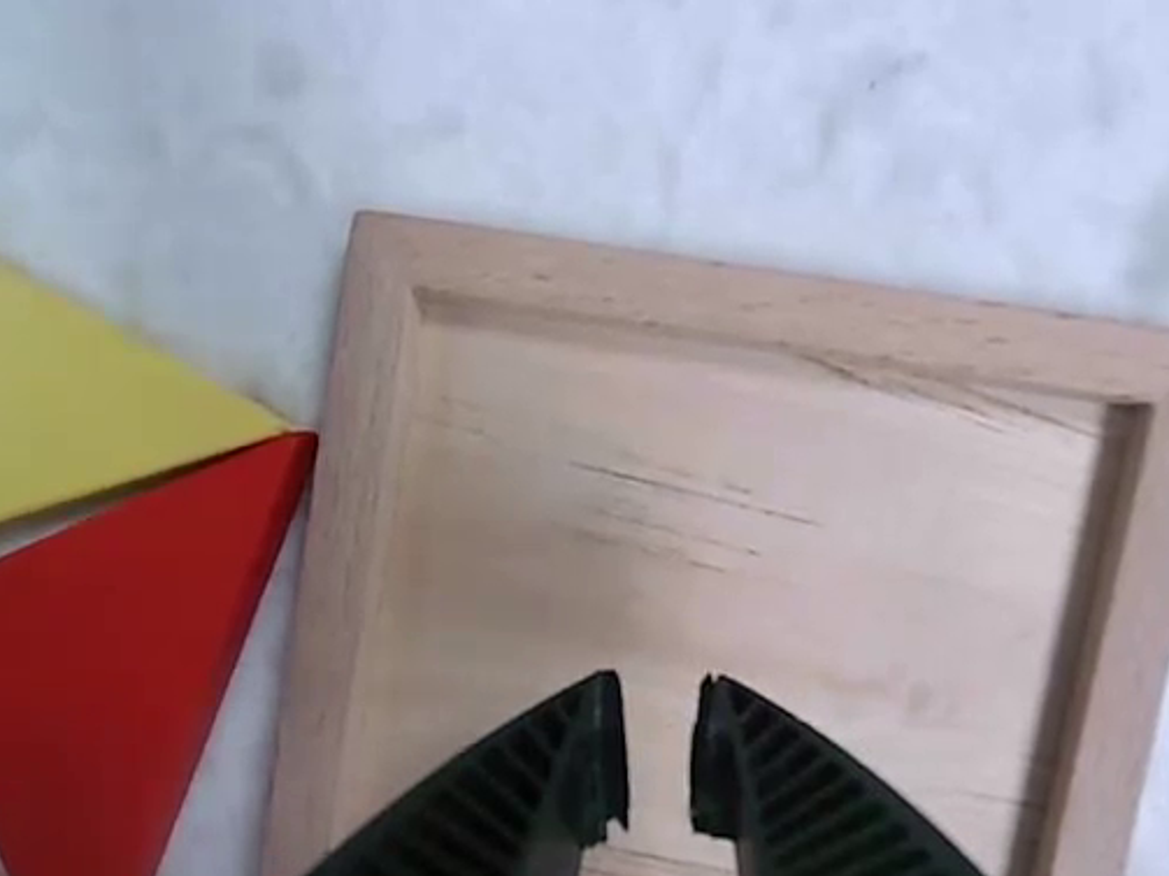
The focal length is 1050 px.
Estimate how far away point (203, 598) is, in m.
0.15
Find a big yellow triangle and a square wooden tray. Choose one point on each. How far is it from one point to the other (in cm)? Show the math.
Big yellow triangle: at (49, 407), depth ≈ 15.3 cm
Square wooden tray: at (902, 510), depth ≈ 15.1 cm
Gap across the image ≈ 12.5 cm
Depth gap = 15.3 - 15.1 = 0.2 cm
Distance = √(gap across the image² + depth gap²) = √(12.5² + 0.2²) = 12.5 cm
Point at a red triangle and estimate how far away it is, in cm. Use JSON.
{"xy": [75, 656], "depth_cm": 15.6}
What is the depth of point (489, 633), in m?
0.15
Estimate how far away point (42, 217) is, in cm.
15.4
